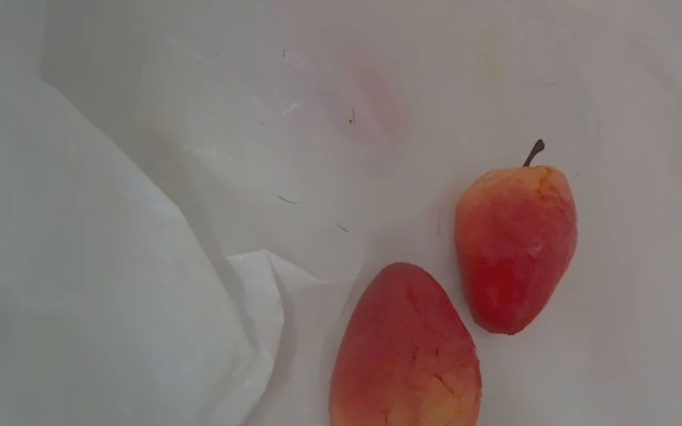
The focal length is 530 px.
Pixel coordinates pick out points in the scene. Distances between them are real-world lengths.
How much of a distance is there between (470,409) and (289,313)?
0.260 ft

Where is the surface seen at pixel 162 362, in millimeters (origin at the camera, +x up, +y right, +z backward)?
(-50, -62, -196)

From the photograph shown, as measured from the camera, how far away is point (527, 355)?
22.8 cm

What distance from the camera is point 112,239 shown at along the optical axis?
0.205m

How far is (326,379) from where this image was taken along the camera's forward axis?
21.2cm

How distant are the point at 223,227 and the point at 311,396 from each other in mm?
73

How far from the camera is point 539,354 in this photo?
227 mm

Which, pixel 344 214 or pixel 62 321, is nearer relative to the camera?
pixel 62 321

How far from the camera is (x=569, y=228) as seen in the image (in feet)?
0.661

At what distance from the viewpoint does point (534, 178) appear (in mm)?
208

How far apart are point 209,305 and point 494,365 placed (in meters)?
0.122

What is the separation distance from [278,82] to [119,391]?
14.1 cm

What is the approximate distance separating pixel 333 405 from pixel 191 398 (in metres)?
0.051

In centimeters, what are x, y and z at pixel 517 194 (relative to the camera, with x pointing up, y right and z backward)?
(0.7, 7.1, -20.5)

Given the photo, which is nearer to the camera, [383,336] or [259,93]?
[383,336]

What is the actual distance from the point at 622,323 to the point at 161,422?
195 millimetres

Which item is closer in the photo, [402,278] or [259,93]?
[402,278]

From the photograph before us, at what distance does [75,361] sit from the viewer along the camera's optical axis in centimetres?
18.6

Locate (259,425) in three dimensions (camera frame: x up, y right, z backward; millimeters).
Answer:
(-74, -29, -199)

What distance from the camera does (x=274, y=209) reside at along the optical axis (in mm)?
233

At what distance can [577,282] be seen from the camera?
0.239m
